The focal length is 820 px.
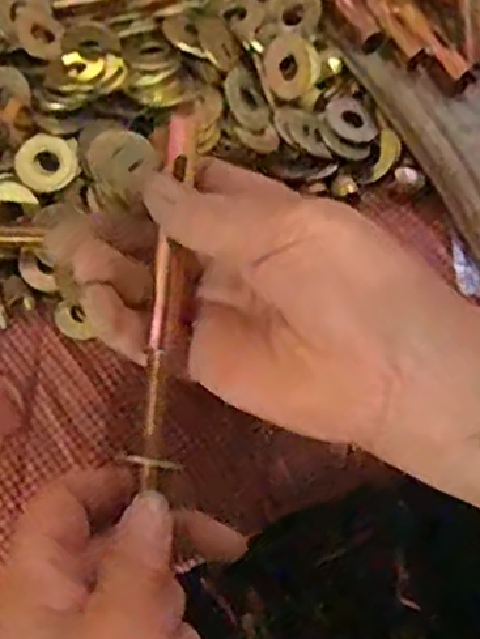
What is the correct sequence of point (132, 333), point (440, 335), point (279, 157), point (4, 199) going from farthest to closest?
1. point (279, 157)
2. point (4, 199)
3. point (132, 333)
4. point (440, 335)

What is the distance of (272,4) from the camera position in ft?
1.28

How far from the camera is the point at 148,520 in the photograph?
26.3 cm

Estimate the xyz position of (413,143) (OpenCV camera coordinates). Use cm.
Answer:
(7.2, -7.2, 37.4)

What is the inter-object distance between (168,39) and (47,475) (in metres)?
0.18

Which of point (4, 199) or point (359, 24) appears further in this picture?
point (359, 24)

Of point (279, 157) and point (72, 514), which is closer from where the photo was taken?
point (72, 514)

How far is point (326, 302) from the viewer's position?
0.847 ft

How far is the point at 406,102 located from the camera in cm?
37.8

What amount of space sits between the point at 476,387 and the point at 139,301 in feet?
0.38

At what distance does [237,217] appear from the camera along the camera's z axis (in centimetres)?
27.1

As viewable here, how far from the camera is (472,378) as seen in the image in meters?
0.25

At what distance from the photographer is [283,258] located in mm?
261

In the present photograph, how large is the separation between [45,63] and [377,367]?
0.654 feet

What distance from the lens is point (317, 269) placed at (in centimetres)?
25.8

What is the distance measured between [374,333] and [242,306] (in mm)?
57

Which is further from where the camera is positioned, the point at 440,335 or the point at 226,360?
the point at 226,360

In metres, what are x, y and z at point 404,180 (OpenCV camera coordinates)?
(0.069, -0.057, 0.372)

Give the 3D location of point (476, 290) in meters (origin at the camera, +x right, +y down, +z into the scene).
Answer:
(0.095, -0.010, 0.353)

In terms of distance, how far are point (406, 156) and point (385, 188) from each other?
0.051 ft

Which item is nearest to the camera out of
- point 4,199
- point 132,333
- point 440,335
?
point 440,335

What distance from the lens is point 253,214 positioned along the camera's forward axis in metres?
0.27

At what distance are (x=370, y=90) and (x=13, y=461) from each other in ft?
0.74
